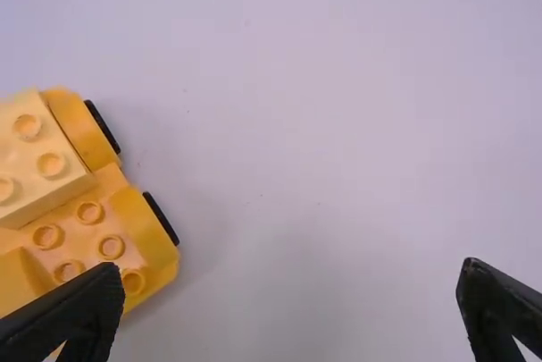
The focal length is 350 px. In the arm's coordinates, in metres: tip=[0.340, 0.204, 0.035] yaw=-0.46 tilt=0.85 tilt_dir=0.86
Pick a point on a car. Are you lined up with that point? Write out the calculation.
Car: pixel (144, 232)
Going straight down, the gripper lands at: (245, 281)
Error right in the image ≈ -0.043 m
Error up in the image ≈ 0.017 m
Image right, in the arm's axes = (cos(yaw), sin(yaw)) = (cos(-0.46), sin(-0.46)) = (0.896, -0.444)
Image up, in the arm's axes = (-sin(yaw), cos(yaw)) = (0.444, 0.896)
Move = error right × image right + error up × image up = -0.043 × (0.896, -0.444) + 0.017 × (0.444, 0.896) = (-0.031, 0.034) m
Goal = tip + move = (0.340, 0.204) + (-0.031, 0.034) = (0.309, 0.238) m
Length of the move = √((-0.031)² + 0.034²) = 0.046 m
Lined up (within 0.02 m)? 0.046 ≥ 0.02, so no
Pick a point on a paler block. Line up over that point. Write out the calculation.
Paler block: pixel (40, 157)
Going straight down, the gripper lands at: (245, 281)
Error right in the image ≈ -0.078 m
Error up in the image ≈ 0.038 m
Image right, in the arm's axes = (cos(yaw), sin(yaw)) = (cos(-0.46), sin(-0.46)) = (0.896, -0.444)
Image up, in the arm's axes = (-sin(yaw), cos(yaw)) = (0.444, 0.896)
Move = error right × image right + error up × image up = -0.078 × (0.896, -0.444) + 0.038 × (0.444, 0.896) = (-0.053, 0.069) m
Goal = tip + move = (0.340, 0.204) + (-0.053, 0.069) = (0.287, 0.273) m
Length of the move = √((-0.053)² + 0.069²) = 0.087 m
Lined up already (within 0.02 m)? 0.087 ≥ 0.02, so no
